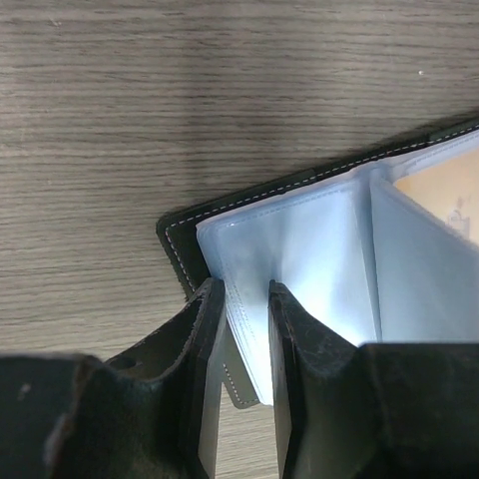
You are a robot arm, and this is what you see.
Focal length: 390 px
Would turning the camera left swing it toward or away from the yellowish-orange card @ (471, 190)? -> Away from.
As seen from the camera, a string stretched from the yellowish-orange card @ (471, 190) to the gripper would run in which direction, right or left? -> Left.
